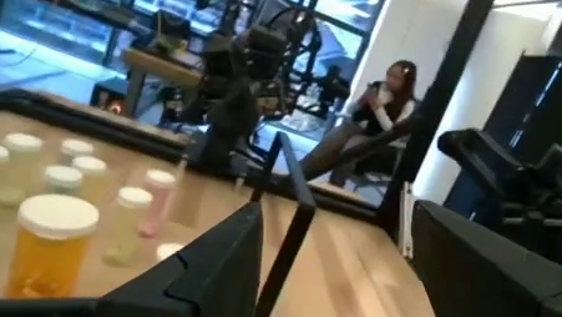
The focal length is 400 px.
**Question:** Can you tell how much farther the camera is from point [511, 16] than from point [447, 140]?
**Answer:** 3.26m.

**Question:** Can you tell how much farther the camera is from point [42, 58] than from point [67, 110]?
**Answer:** 3.21m.

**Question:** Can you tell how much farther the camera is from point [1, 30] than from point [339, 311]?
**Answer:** 3.52m.

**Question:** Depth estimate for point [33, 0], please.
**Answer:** 3.98m.

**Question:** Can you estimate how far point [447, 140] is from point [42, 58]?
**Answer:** 4.11m.

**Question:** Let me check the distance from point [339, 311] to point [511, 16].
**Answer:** 4.86m.

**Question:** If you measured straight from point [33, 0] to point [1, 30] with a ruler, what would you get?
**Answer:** 0.42m.

